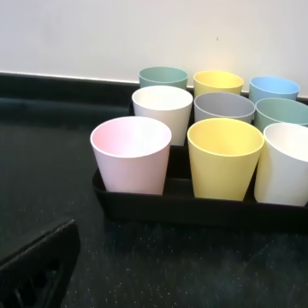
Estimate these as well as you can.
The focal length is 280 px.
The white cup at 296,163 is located 18.2 centimeters from the end effector's fingertips.
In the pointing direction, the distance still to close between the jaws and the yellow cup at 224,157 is 15.5 centimeters.
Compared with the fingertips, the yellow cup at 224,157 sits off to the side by 1.6 centimeters right.
